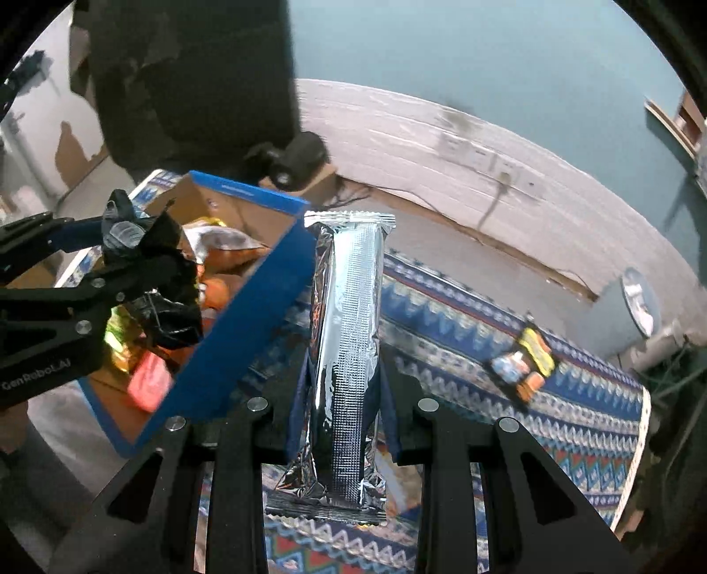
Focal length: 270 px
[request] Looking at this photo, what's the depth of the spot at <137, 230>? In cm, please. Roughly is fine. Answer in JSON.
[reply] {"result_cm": 11}
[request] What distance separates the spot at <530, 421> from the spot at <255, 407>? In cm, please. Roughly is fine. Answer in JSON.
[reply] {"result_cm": 35}
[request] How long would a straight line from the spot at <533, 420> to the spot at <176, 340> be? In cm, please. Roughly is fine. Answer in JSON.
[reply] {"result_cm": 39}
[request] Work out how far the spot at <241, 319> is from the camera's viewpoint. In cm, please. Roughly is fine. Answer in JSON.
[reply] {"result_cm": 24}
